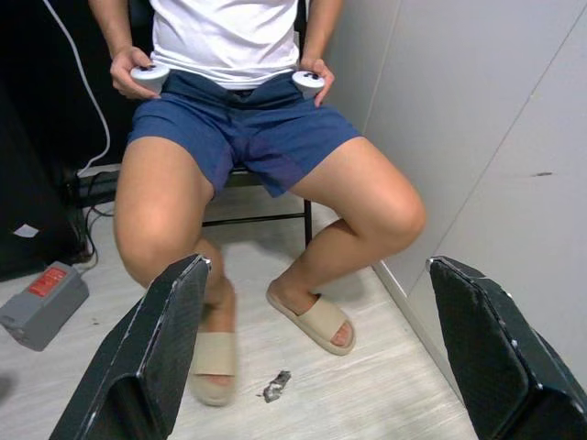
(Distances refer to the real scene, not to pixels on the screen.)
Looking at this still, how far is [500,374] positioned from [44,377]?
1.00m

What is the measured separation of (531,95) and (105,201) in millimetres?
1133

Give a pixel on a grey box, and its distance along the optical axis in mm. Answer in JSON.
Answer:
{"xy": [40, 302], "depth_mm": 816}

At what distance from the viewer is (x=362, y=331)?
98.6 centimetres

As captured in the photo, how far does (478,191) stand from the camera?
70.7cm

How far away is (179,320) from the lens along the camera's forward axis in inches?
3.47

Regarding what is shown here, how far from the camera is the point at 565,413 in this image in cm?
6.4

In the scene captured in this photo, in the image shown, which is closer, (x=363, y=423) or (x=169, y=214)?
(x=169, y=214)

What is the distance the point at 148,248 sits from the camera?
51.1 cm

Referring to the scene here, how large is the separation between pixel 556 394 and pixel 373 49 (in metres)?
0.95

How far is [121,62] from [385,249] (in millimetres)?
574

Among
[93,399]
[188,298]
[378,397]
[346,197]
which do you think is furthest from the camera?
[378,397]

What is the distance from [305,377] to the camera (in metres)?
0.88

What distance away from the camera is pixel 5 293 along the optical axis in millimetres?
941

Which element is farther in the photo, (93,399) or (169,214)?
(169,214)

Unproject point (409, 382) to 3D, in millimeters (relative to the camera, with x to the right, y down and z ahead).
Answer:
(268, 401, 907)

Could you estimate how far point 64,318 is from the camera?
2.917 ft

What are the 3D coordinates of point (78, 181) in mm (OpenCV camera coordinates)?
(-670, -108, 1135)
